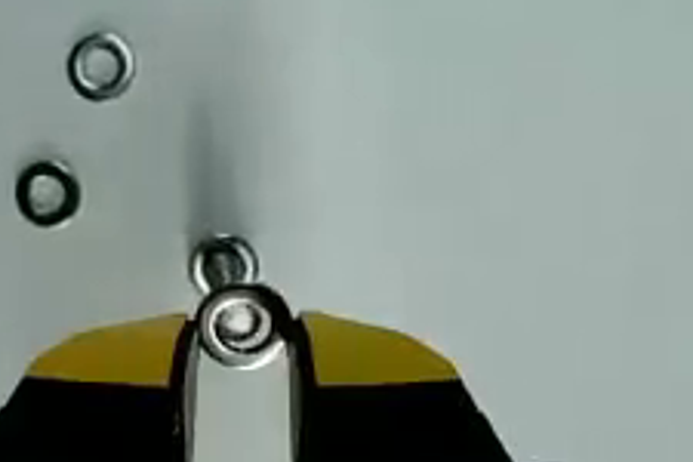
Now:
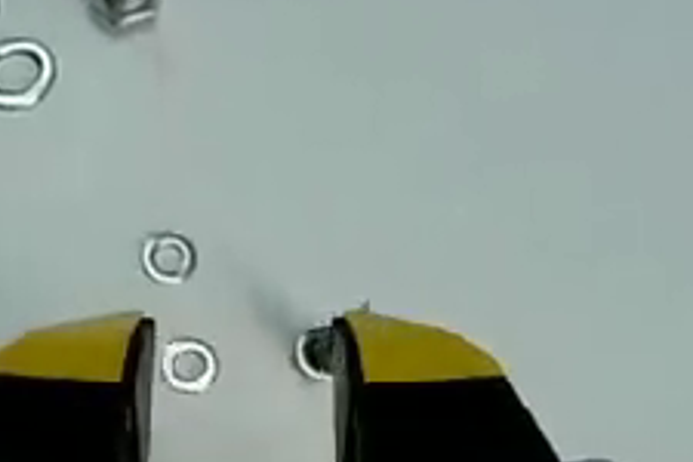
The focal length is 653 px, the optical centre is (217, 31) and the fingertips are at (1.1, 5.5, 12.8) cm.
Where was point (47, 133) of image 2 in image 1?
out of view
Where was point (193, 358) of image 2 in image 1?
[58, 189]
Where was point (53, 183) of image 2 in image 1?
out of view
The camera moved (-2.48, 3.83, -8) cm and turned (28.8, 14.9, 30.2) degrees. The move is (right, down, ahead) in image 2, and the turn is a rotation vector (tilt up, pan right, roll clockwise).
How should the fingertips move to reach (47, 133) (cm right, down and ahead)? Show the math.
Same point in image 1: out of view, so can't triangulate
Depth by eye ≈ 25.5 cm
Right of the camera ≈ -6.9 cm
Down from the camera ≈ 4.2 cm
From the fingertips = (right, down, depth) - fingertips = (-6.9, 4.2, 25.5) - (1.1, 5.5, 12.8) = (-8.0, -1.3, 12.7) cm
Between the fingers? no
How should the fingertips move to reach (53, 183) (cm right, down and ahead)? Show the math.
Same point in image 1: out of view, so can't triangulate
Depth by eye ≈ 24.1 cm
Right of the camera ≈ -6.3 cm
Down from the camera ≈ 5.9 cm
From the fingertips = (right, down, depth) - fingertips = (-6.3, 5.9, 24.1) - (1.1, 5.5, 12.8) = (-7.4, 0.4, 11.3) cm
Between the fingers? no
